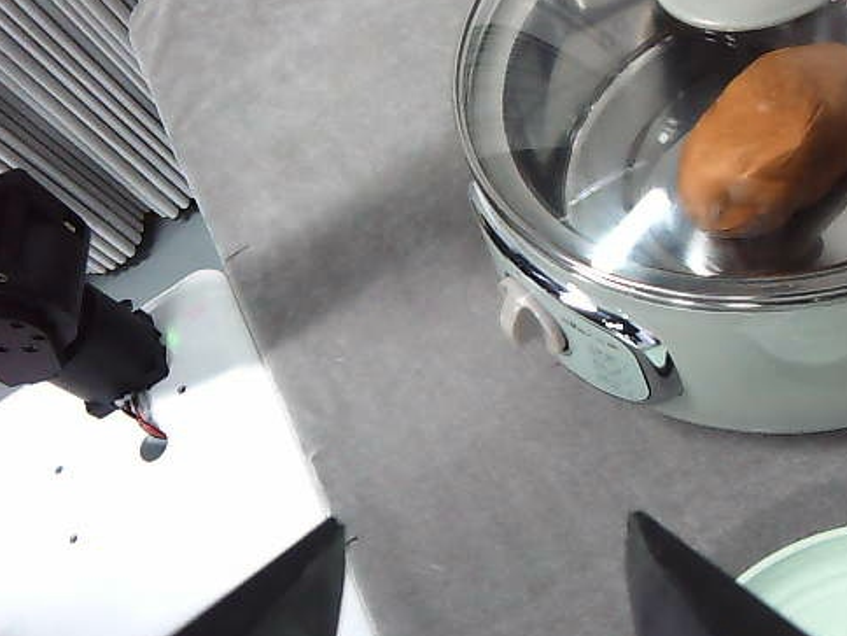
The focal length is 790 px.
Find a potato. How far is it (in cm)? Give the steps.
Location: (788, 127)
Endpoints: (725, 88), (828, 190)
Apparent size = sqrt((828 - 725)^2 + (190 - 88)^2) = 145 px
Physical size: about 6.0 cm
Depth = focal length * physical size / apparent size = 790 * 6.0 / 145 = 32.7 cm
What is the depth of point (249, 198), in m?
0.540
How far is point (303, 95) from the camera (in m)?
0.566
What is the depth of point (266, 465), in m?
0.446
